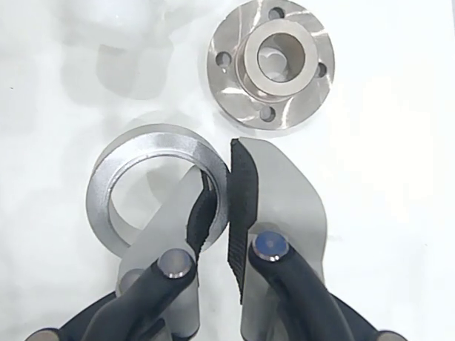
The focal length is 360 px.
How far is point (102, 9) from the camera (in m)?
0.12
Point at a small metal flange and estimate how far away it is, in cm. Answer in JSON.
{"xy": [270, 58], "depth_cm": 16.1}
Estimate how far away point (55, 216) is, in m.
0.17
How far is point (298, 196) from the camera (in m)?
0.10
